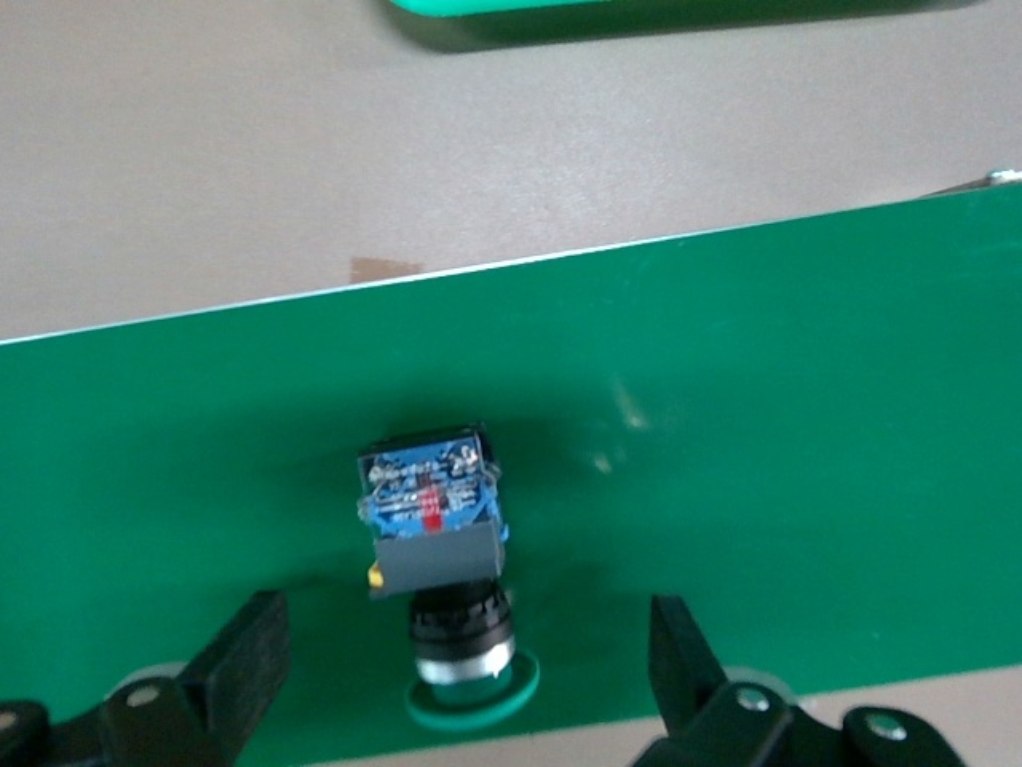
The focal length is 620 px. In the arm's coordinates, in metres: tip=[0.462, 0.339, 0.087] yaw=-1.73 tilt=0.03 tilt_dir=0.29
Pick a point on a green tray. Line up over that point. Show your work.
Green tray: at (760, 422)
Where the gripper would land: (474, 611)
Offset right in the picture ≈ 0.085 m
Offset up in the picture ≈ 0.045 m
Picture right, in the arm's axes = (cos(yaw), sin(yaw)) = (cos(-1.73), sin(-1.73)) = (-0.159, -0.987)
Picture up, in the arm's axes = (-sin(yaw), cos(yaw)) = (0.987, -0.159)
Move = offset right × picture right + offset up × picture up = 0.085 × (-0.159, -0.987) + 0.045 × (0.987, -0.159) = (0.031, -0.091) m
New position = tip + move = (0.462, 0.339) + (0.031, -0.091) = (0.493, 0.248) m
Length of the move = √(0.031² + (-0.091)²) = 0.096 m
Lined up already (within 0.02 m)? 0.096 ≥ 0.02, so no
